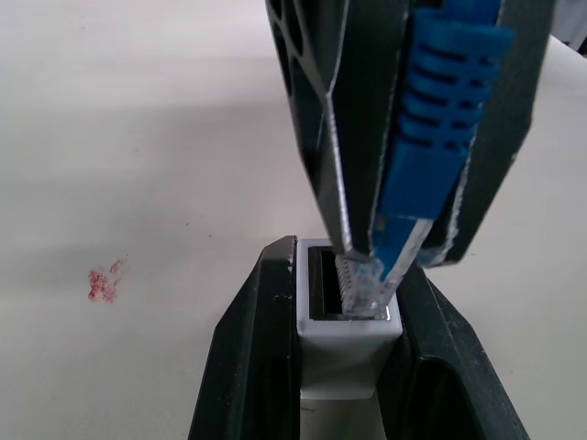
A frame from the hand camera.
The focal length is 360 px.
Between point (188, 330) and point (315, 308), the nearer to the camera turns out to be point (315, 308).
Between point (173, 298) and point (427, 313), the nearer to the camera turns out to be point (427, 313).
The picture puts point (96, 385) at a depth of 8.2 centimeters.
